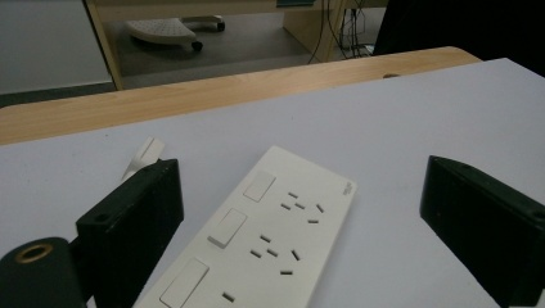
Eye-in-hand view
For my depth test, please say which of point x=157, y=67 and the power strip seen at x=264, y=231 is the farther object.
Point x=157, y=67.
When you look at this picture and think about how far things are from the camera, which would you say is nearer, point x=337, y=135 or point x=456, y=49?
Point x=337, y=135.
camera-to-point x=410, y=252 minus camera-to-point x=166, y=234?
0.140 m.
